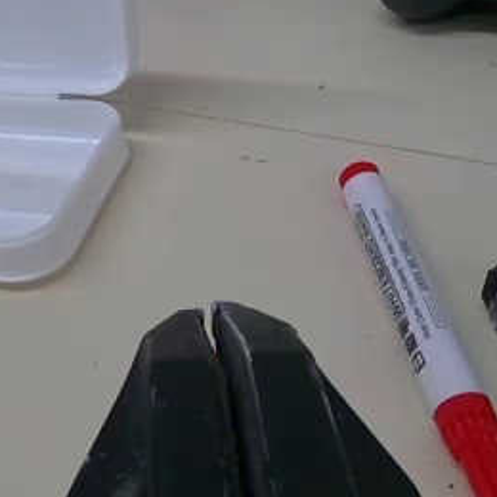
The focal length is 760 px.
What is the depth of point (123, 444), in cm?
7.1
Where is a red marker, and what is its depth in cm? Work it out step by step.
Position in the image: (432, 335)
Edges: (413, 365), (462, 344)
Span in pixels = √((462 − 413)² + (365 − 344)²) = 53 px
Actual span ≈ 1.3 cm
Distance from the camera = focal length × actual span / span in pixels = 760 × 1.3 / 53 = 18.6 cm
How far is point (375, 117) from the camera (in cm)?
27.8
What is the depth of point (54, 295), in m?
0.23
